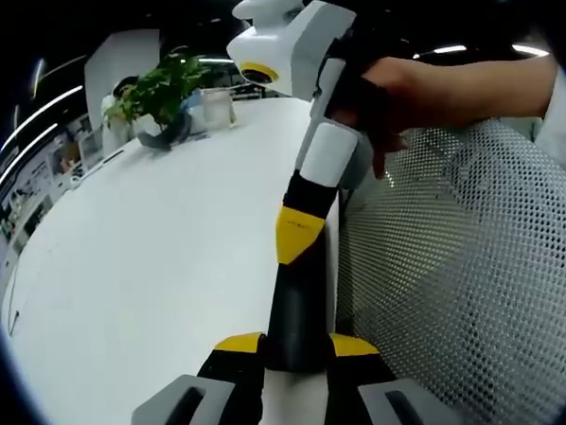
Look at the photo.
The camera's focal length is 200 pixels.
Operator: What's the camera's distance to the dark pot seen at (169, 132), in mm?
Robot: about 501 mm
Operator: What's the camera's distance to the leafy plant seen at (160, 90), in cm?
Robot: about 44 cm
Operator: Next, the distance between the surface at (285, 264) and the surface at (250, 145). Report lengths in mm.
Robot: about 344 mm
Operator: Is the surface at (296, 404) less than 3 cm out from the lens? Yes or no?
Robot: no
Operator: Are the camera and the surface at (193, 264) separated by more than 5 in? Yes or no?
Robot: yes
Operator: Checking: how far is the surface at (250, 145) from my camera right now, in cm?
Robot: about 42 cm
